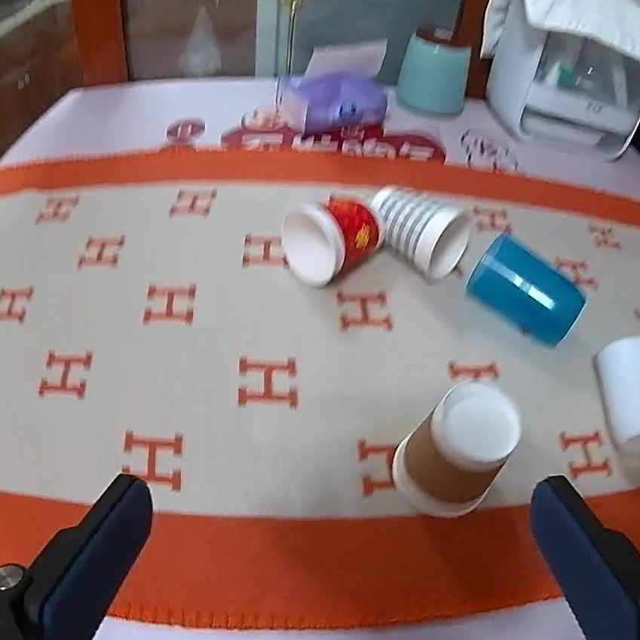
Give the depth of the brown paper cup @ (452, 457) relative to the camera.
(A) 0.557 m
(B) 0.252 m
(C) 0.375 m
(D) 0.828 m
B

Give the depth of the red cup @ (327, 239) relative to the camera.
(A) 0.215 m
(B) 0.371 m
B

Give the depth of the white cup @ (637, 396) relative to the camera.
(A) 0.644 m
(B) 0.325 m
B

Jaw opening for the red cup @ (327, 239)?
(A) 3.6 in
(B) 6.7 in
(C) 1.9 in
A

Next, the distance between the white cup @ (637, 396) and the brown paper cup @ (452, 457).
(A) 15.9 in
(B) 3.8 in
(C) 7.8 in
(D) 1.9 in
C

